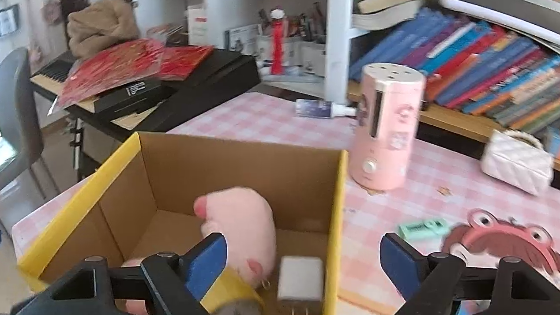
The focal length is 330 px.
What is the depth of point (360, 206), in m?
0.425
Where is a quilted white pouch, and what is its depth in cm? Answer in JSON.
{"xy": [517, 161], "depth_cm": 43.0}
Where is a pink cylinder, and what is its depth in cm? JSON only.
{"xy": [388, 128], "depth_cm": 39.5}
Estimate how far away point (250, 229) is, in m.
0.301
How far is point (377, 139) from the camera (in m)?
0.408
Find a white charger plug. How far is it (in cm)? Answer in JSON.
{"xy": [301, 279], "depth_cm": 29.4}
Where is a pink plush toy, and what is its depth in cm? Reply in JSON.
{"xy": [240, 215], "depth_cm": 30.4}
